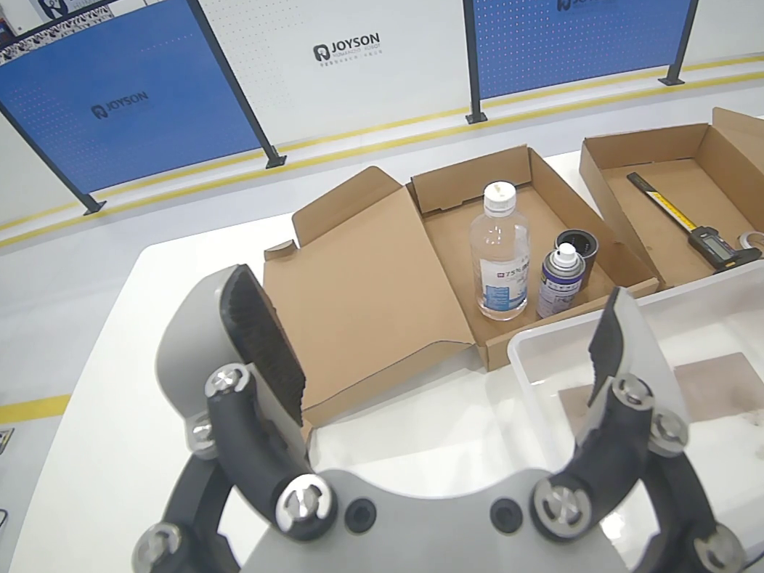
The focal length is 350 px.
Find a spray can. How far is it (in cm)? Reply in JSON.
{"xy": [564, 269], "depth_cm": 36.3}
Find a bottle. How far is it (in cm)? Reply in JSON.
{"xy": [500, 237], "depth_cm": 35.1}
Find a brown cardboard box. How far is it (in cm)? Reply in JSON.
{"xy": [706, 168], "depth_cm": 56.4}
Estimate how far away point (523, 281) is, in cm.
39.8
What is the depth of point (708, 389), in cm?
35.6
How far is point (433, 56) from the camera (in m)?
2.173
